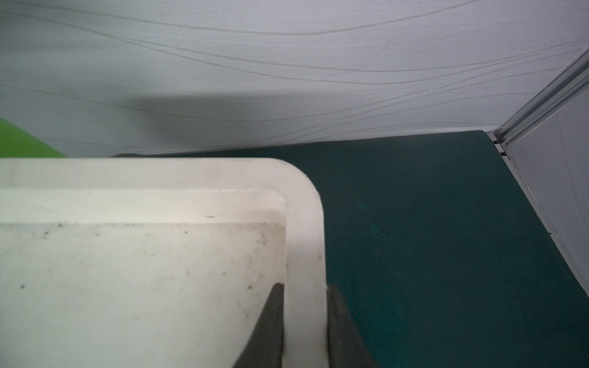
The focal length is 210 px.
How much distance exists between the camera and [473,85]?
1.136 ft

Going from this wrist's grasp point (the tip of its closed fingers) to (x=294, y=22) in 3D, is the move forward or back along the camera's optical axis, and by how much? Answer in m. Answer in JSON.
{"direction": "forward", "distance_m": 0.168}

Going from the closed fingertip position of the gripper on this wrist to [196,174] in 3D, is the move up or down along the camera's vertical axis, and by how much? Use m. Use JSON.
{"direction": "up", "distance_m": 0.054}

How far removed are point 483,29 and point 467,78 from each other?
0.250 feet

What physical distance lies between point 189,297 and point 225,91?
316 millimetres

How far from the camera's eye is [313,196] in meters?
0.091

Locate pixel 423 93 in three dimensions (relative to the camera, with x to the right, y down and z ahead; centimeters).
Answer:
(21.8, -14.1, 35.8)

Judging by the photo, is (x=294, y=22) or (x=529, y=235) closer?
(x=294, y=22)

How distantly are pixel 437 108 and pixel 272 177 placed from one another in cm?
42.0

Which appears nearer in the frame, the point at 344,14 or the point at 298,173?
the point at 298,173

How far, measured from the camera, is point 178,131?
16.41 inches

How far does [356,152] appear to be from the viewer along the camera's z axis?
1.421 ft

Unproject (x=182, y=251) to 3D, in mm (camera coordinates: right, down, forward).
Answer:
(-63, 36, 114)

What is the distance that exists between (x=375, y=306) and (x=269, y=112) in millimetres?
348

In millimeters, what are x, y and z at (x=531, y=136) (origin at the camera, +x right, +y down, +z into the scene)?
(473, -85, 417)

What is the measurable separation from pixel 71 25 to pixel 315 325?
403 millimetres

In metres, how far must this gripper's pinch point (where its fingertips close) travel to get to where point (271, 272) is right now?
0.020

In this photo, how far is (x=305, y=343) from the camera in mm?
71

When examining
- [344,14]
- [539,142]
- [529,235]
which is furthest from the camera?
[539,142]

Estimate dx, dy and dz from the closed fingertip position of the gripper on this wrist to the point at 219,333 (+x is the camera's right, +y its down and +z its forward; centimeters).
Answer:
(-3.8, 1.7, 0.3)

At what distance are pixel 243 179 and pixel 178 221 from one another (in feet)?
0.181

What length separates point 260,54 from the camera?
29.7 cm

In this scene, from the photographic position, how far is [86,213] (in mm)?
112

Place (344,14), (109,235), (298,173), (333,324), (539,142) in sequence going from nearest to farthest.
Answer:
(333,324) → (298,173) → (109,235) → (344,14) → (539,142)

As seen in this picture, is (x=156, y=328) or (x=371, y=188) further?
(x=371, y=188)

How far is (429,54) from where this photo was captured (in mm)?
300

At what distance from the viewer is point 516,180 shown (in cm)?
40.4
